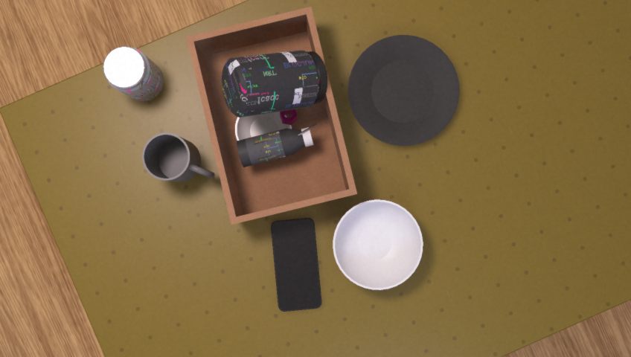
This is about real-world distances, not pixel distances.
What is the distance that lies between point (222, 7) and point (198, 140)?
761 millimetres

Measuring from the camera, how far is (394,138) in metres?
1.26

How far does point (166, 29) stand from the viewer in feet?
6.33

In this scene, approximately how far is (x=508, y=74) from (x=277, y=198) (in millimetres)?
448

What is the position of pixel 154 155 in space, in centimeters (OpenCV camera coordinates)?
(-26.6, -3.7, 123.2)

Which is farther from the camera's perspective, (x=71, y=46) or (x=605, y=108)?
(x=71, y=46)

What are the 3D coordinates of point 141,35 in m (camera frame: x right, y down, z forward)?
(-0.451, -0.370, 1.929)

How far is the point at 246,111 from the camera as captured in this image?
43.35 inches

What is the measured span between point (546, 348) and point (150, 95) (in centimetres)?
123.1

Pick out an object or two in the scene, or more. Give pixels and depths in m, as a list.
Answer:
- plate (403, 90): 1.272 m
- phone (296, 264): 1.259 m

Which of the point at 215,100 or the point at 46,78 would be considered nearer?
the point at 215,100

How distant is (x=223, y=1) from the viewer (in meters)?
1.93

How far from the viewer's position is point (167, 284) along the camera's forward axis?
1.27m

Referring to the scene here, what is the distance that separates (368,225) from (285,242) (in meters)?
0.14

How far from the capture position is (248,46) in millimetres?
1275

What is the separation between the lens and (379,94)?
127.2 cm

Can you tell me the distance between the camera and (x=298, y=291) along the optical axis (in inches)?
49.50
